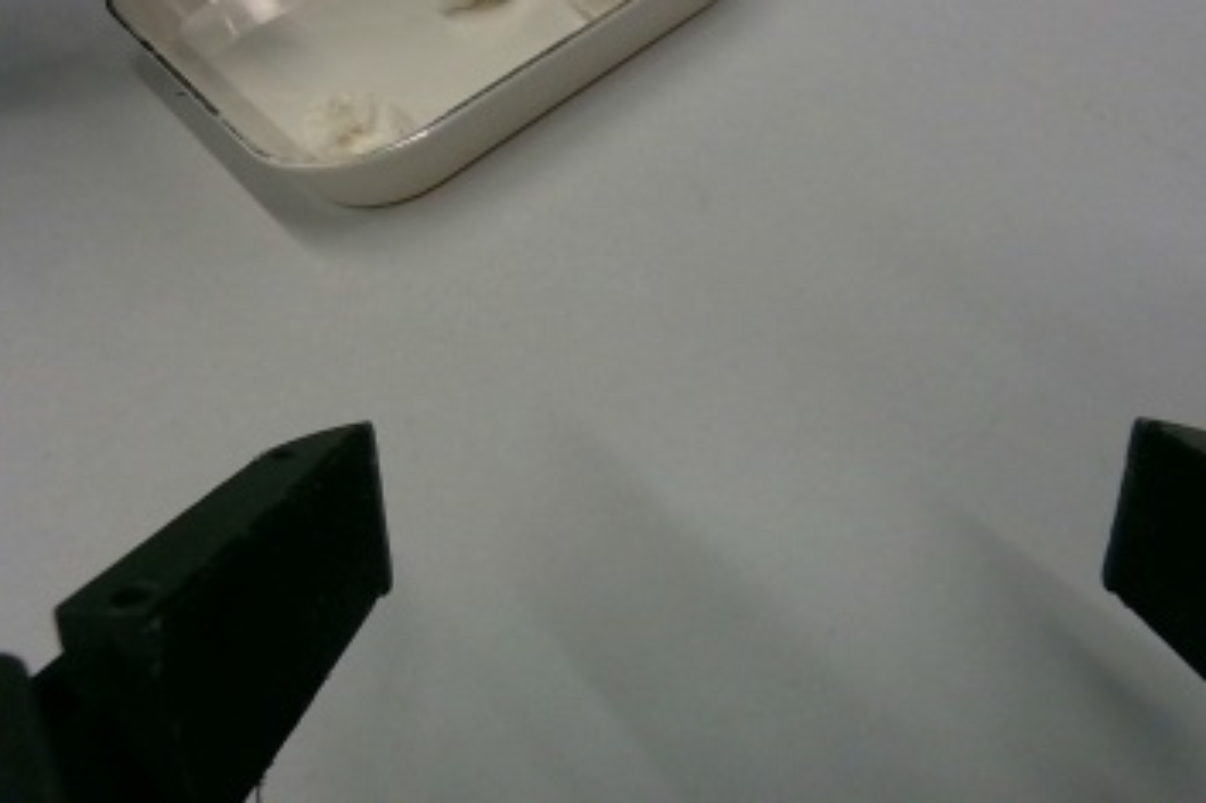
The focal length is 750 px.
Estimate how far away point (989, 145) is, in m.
0.164
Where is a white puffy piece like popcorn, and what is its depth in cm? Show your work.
Pixel: (357, 124)
Opposite edges: (304, 139), (398, 107)
Size in pixels = sqrt((398 - 304)^2 + (139 - 107)^2) = 99 px
Real size ≈ 2.3 cm
Depth = focal length * real size / size in pixels = 750 * 2.3 / 99 = 17.4 cm
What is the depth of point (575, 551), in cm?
12.2
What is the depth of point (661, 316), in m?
0.147
